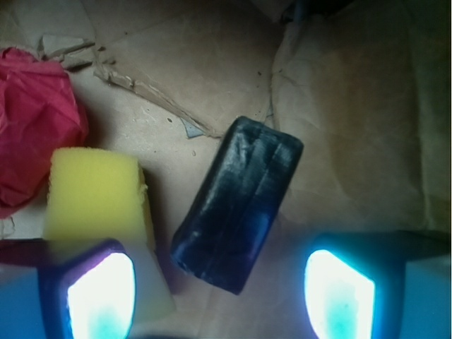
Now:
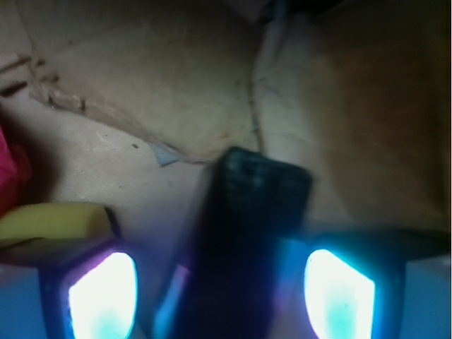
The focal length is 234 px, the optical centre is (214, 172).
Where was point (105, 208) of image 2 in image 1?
[142, 167]
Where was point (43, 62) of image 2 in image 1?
[104, 48]
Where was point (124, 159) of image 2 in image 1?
[160, 129]
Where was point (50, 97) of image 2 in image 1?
[109, 76]
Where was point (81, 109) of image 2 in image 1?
[132, 87]
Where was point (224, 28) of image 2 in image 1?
[252, 26]
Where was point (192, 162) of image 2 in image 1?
[214, 137]
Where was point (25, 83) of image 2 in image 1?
[90, 63]
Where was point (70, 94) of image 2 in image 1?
[124, 75]
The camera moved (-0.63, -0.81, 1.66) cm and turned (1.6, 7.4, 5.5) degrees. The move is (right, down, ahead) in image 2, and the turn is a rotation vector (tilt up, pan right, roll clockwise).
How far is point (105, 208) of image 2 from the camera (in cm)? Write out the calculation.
In image 1: (142, 167)
Lens distortion: small
Corrected for the turn = (142, 167) rotated by (-1.6, -7.4, -5.5) degrees = (108, 182)
Shift in y = 182 - 208 = -26 px
Pixels from centre = 182 - 172 = 10 px
Depth = (focal length × move down - pixels from centre × move ahead) / shift = (234 × (-0.81) - 10 × 1.66) / (-26) = (-189.54 - 16.6) / (-26) = -206.14 / (-26) = 7.9 cm
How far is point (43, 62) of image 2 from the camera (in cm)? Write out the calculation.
In image 1: (104, 48)
Lens distortion: too large to triangulate
Estimated depth ≈ 7.1 cm
